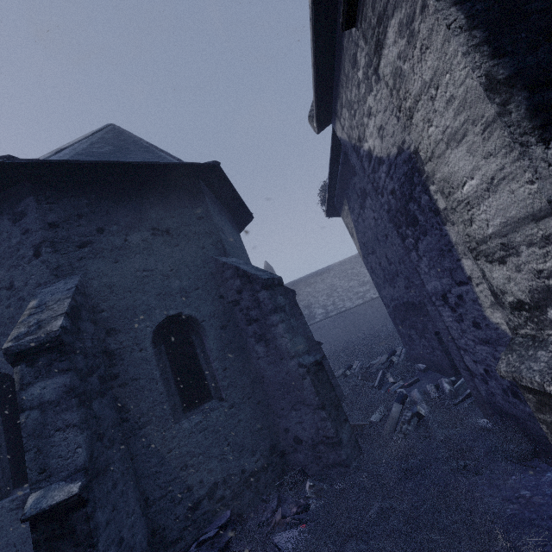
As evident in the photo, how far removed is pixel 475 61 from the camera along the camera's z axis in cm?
119

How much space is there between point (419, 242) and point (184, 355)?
4786mm

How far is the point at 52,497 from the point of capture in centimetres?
304

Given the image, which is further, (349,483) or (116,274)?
(116,274)

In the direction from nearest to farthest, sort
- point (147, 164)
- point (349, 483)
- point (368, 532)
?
point (368, 532) < point (349, 483) < point (147, 164)

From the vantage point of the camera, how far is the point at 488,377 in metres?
4.24

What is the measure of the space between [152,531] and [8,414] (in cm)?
317

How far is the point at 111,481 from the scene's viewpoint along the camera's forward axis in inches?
144

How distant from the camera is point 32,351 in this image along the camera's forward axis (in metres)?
3.56

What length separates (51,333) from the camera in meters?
3.62

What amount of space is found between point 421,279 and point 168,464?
18.0 ft

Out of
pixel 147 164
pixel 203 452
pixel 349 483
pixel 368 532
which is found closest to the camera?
pixel 368 532

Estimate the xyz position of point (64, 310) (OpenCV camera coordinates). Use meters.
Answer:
(-3.06, 0.51, 3.99)

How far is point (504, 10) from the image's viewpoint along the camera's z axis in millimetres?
1198

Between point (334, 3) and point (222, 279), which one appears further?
point (222, 279)

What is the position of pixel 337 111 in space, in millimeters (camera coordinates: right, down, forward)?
(1270, -3384, 5684)

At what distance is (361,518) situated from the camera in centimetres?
348

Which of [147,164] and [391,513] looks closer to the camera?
[391,513]

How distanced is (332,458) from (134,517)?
3196 mm

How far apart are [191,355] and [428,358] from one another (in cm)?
747

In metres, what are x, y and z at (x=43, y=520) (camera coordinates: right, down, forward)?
(-2.53, 2.67, 3.01)

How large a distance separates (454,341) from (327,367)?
172 inches

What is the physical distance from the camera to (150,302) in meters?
5.41
